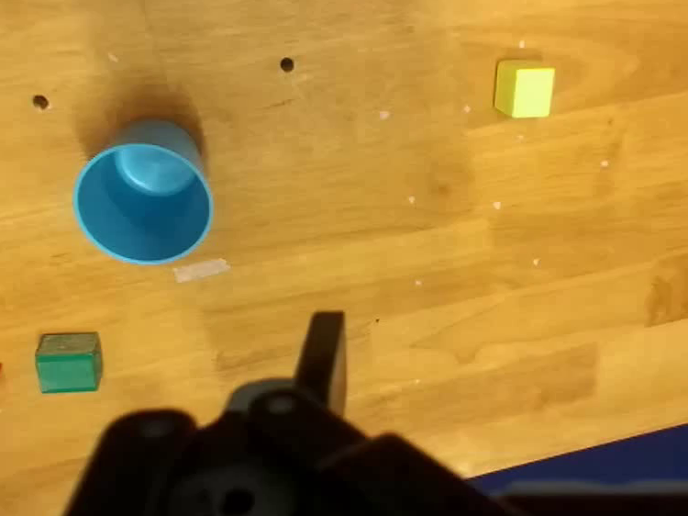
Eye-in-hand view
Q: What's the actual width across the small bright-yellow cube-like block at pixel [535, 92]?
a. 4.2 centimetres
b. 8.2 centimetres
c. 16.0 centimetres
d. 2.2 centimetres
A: a. 4.2 centimetres
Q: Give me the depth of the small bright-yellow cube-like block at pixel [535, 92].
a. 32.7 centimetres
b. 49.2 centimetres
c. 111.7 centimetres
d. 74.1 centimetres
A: b. 49.2 centimetres
